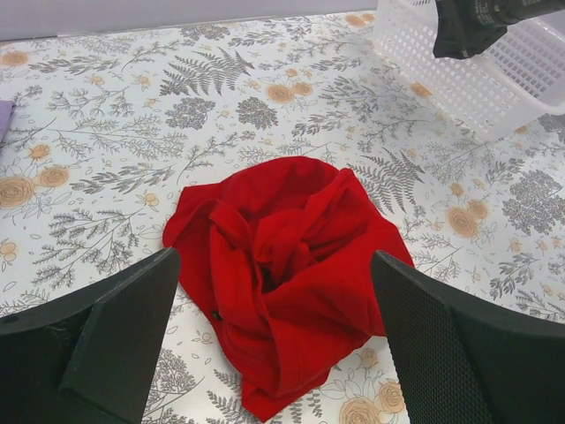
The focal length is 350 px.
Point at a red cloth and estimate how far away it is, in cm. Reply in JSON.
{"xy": [277, 240], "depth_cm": 27.5}
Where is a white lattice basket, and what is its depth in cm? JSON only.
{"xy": [497, 90], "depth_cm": 49.0}
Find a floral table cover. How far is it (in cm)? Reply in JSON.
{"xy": [128, 118], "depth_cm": 43.3}
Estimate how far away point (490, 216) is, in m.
0.478
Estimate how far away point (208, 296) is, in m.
0.334
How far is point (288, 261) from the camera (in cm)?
27.5
